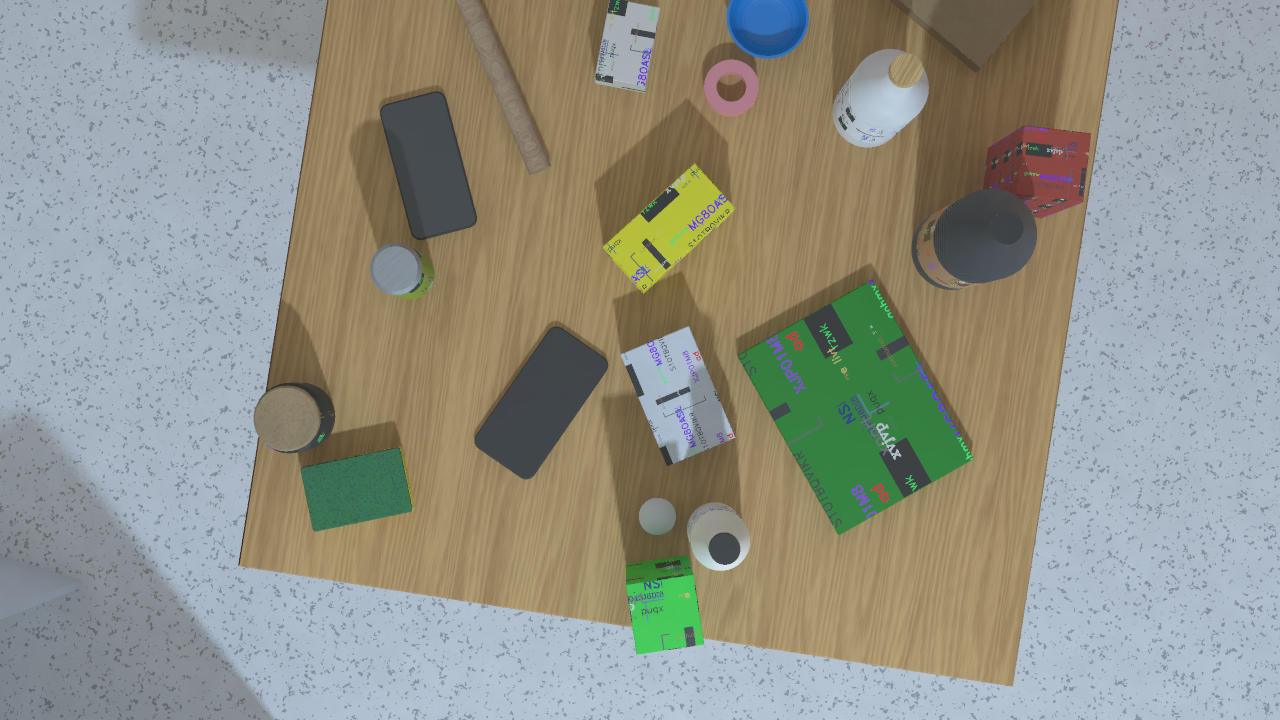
Camera distance of the phone at [541, 402]?
a) 3 ft
b) 7 ft

b

Relative to the camera, is the spot at [465, 715] nearer than the spot at [833, 408]?
a) Yes
b) No

b

Depth reading at the jar at [294, 417]?
a) 2 ft
b) 7 ft
c) 4 ft

b

What distance separates the box at [677, 396] from the camera?
a) 4 ft
b) 10 ft
c) 16 ft
d) 7 ft

d

Could you estimate how far the spot at [1269, 504] is from the camera?
a) 10 ft
b) 6 ft
c) 3 ft
d) 4 ft

a

I'm trying to tell which is farther from the camera, the spot at [250, 372] or the spot at [907, 37].
a) the spot at [250, 372]
b) the spot at [907, 37]

a

The spot at [582, 350] — depth?
a) 11 ft
b) 7 ft
c) 4 ft

b

How far back from the lens is the spot at [467, 292]?
a) 3 ft
b) 7 ft

b

